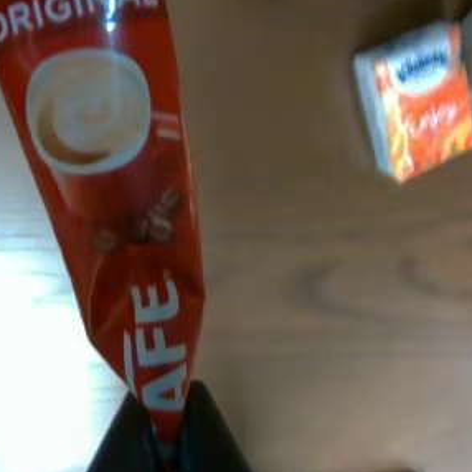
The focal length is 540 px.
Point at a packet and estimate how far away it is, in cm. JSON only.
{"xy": [411, 76], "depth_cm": 27.5}
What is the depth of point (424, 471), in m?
0.437
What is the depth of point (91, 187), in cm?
7.4
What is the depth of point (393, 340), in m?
0.381
